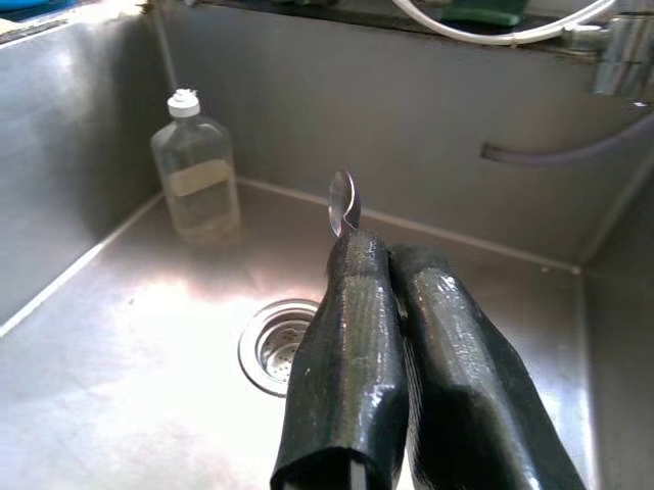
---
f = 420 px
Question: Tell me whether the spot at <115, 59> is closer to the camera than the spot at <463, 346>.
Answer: No.

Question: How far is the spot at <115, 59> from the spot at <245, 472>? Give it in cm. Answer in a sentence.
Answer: From the spot at <115, 59> to the spot at <245, 472> it is 40.9cm.

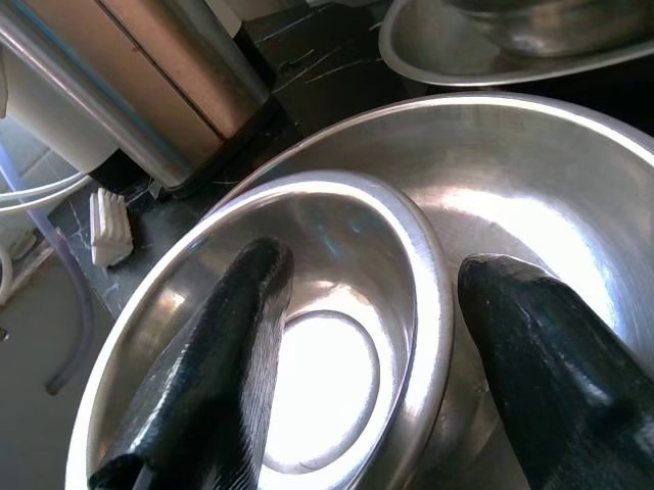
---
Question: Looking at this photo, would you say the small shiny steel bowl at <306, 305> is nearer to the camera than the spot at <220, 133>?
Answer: Yes.

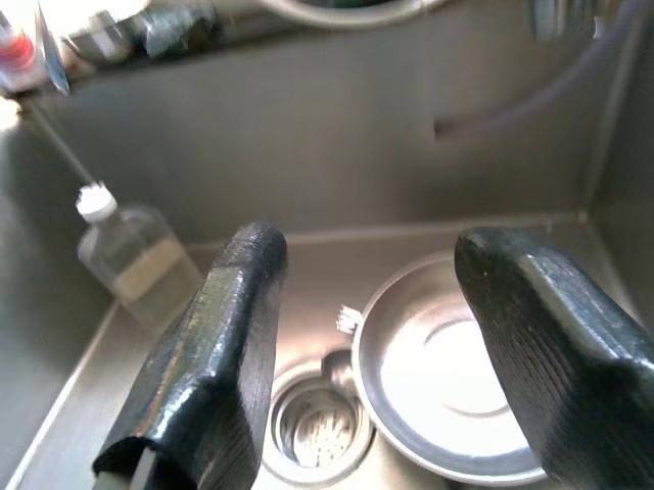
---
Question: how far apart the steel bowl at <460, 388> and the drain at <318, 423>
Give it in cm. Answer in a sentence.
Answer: Measured point to point, the steel bowl at <460, 388> and the drain at <318, 423> are 12.3cm apart.

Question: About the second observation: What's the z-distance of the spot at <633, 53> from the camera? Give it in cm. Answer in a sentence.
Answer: From the look of it, the spot at <633, 53> is 11.6cm from the camera.

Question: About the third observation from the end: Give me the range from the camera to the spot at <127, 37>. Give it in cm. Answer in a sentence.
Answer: The z-distance from the camera to the spot at <127, 37> is 42.2cm.

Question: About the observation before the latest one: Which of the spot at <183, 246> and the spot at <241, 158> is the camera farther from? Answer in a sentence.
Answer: Between the spot at <183, 246> and the spot at <241, 158>, the greater distance from the camera belongs to the spot at <241, 158>.

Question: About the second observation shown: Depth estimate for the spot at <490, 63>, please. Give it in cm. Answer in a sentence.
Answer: In camera coordinates, the spot at <490, 63> has a depth of 18.6cm.

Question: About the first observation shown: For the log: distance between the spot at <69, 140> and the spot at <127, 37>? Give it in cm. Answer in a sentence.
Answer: The estimated distance from the spot at <127, 37> to the spot at <69, 140> is 12.5cm.

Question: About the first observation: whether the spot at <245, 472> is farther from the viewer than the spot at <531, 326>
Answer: No.

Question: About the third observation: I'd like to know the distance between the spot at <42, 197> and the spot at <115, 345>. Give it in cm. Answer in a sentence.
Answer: The 3D distance between the spot at <42, 197> and the spot at <115, 345> comes to 17.1cm.

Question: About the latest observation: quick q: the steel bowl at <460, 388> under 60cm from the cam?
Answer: Yes.

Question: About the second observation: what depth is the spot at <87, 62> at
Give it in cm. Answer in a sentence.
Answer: The estimated depth of the spot at <87, 62> from the camera is 23.5cm.

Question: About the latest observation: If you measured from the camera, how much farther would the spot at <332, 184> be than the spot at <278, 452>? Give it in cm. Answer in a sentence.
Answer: From the viewpoint, the spot at <332, 184> is farther than the spot at <278, 452> by approximately 7.2cm.

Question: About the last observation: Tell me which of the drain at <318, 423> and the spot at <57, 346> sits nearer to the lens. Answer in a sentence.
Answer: Checking the drain at <318, 423> against the spot at <57, 346>, the one with less depth is the drain at <318, 423>.

